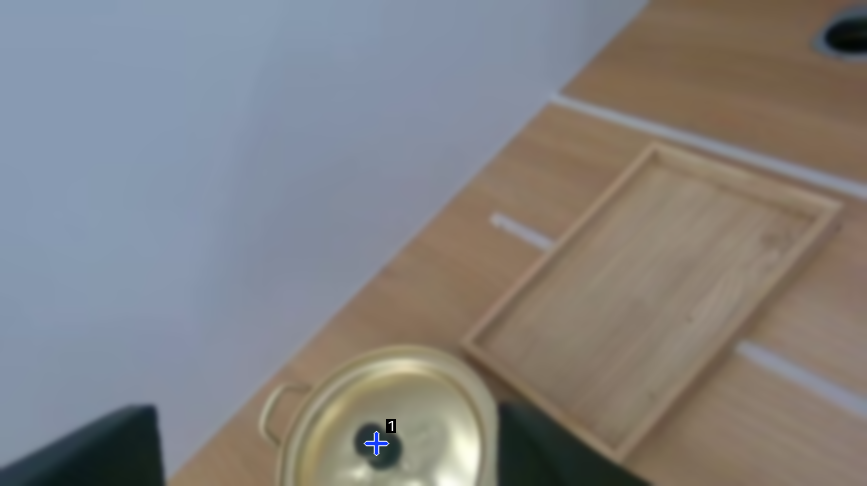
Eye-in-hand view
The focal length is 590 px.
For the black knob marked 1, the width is 3.4 cm.
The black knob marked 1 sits 38.6 cm from the camera.
